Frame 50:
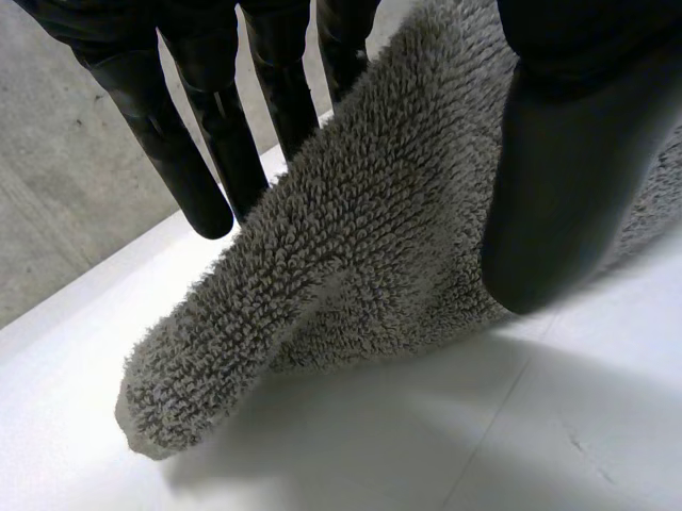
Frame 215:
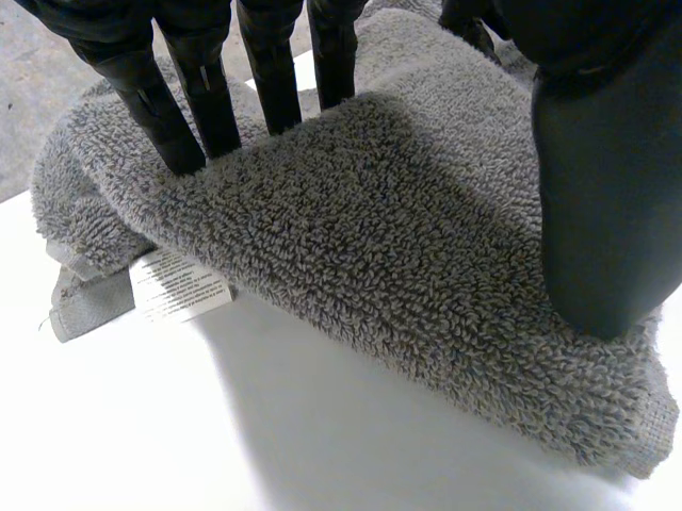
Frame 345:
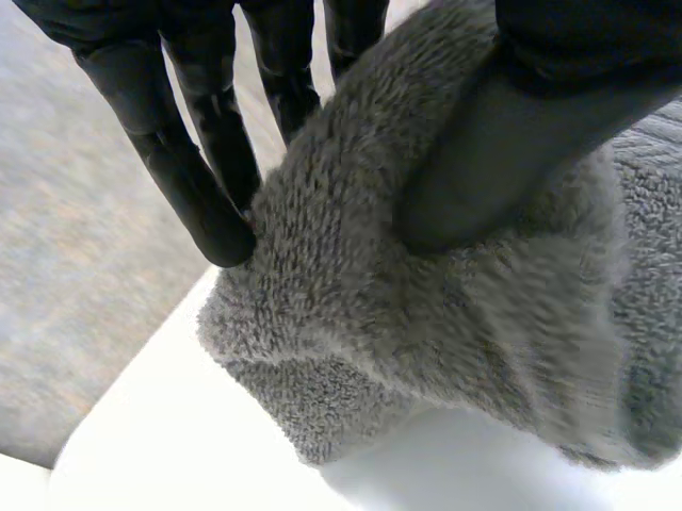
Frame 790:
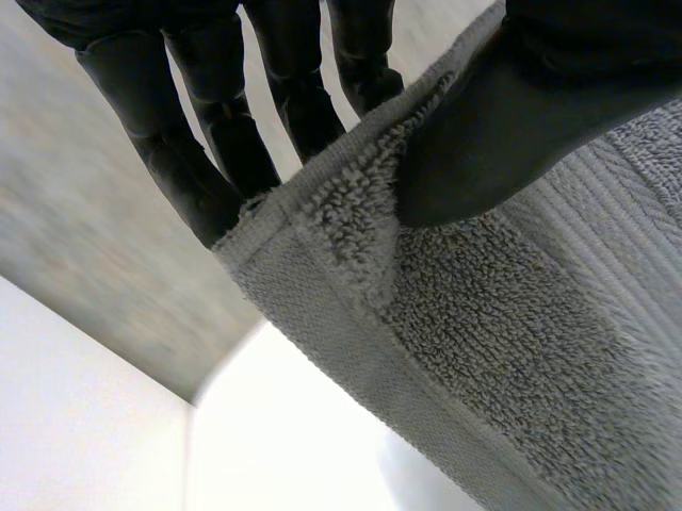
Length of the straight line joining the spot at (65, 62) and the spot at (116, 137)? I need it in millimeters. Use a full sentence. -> Measured point to point, the spot at (65, 62) and the spot at (116, 137) are 106 millimeters apart.
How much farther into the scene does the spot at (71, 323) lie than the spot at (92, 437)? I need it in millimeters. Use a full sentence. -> The depth of the spot at (71, 323) exceeds that of the spot at (92, 437) by 144 millimeters.
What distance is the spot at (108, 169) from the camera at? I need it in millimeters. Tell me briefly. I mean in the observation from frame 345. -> The camera depth at the spot at (108, 169) is 533 millimeters.
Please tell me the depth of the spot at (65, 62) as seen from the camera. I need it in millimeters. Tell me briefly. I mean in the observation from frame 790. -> The depth of the spot at (65, 62) is 532 millimeters.
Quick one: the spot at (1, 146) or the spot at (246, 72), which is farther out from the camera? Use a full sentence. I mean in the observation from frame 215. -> Between the spot at (246, 72) and the spot at (1, 146), the greater distance from the camera belongs to the spot at (246, 72).
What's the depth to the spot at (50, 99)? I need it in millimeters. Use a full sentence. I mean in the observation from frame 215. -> Measured from the camera, the spot at (50, 99) is 564 millimeters away.
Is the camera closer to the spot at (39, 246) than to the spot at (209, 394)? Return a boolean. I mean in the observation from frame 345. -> false
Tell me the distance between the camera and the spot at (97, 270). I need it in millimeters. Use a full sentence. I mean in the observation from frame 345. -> Measured from the camera, the spot at (97, 270) is 552 millimeters away.
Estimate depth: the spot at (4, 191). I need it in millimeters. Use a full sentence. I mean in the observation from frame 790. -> The spot at (4, 191) appears at a camera distance of 539 millimeters.
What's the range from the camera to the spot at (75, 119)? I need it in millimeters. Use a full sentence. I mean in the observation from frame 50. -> The camera sees the spot at (75, 119) at a depth of 501 millimeters.
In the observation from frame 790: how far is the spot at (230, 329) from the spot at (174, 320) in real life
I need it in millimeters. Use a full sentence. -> Measured point to point, the spot at (174, 320) and the spot at (230, 329) are 86 millimeters apart.
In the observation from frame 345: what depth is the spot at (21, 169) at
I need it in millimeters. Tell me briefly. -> The depth of the spot at (21, 169) is 487 millimeters.
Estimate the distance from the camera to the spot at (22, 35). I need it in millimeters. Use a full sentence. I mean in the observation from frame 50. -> Measured from the camera, the spot at (22, 35) is 464 millimeters away.
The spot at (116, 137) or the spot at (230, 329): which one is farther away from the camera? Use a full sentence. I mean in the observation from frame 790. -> Of the spot at (116, 137) and the spot at (230, 329), the more distant from the viewpoint is the spot at (230, 329).
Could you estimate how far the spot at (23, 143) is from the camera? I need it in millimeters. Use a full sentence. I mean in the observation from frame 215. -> The range from the camera to the spot at (23, 143) is 568 millimeters.
